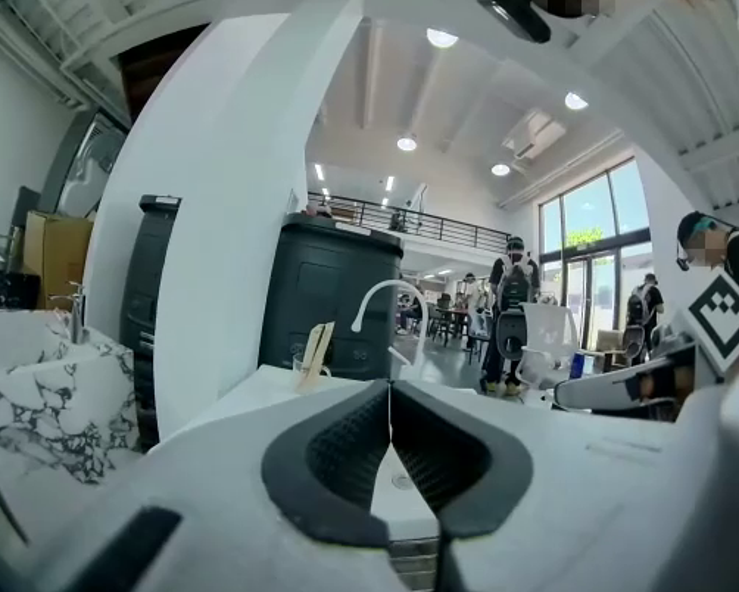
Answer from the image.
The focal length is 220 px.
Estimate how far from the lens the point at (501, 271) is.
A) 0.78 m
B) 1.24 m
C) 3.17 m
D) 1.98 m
D
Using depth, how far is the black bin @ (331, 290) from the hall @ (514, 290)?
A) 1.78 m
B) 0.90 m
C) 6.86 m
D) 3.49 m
A
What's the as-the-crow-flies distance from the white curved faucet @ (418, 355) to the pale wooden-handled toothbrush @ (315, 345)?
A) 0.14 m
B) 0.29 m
B
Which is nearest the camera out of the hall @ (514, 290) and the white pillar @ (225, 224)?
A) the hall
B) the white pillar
B
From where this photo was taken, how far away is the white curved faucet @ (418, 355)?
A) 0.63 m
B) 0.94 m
A
